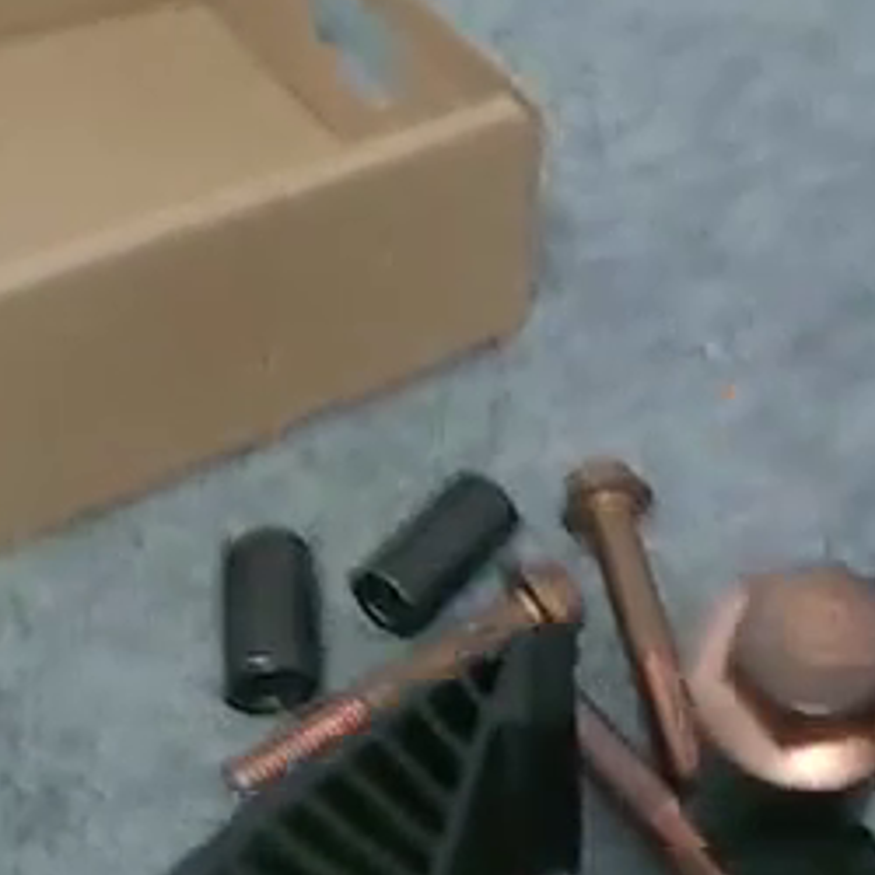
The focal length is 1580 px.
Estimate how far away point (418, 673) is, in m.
0.305
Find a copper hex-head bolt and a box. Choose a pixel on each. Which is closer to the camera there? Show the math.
Copper hex-head bolt: pixel (806, 680), depth ≈ 13.2 cm
Box: pixel (239, 197), depth ≈ 30.4 cm
Comparison: 13.2 < 30.4
Closer to the camera: copper hex-head bolt
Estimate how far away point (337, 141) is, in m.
0.431
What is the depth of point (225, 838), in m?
0.102
